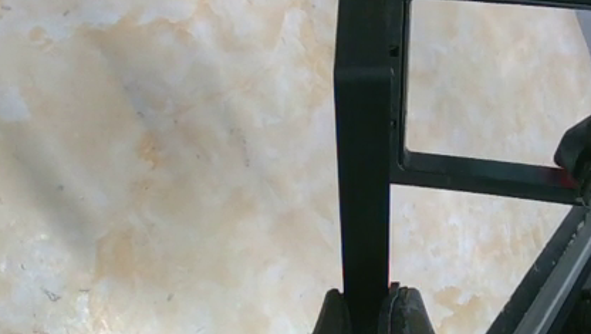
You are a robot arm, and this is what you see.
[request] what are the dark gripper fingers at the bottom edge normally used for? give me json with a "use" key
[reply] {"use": "grasping and holding things"}
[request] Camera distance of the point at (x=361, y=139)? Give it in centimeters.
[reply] 10.7 cm.
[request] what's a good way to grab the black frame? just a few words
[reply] grip one of its straight bars
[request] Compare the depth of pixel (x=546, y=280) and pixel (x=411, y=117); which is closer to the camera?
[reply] Pixel (x=411, y=117).
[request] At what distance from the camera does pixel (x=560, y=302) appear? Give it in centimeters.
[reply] 46.4 cm.
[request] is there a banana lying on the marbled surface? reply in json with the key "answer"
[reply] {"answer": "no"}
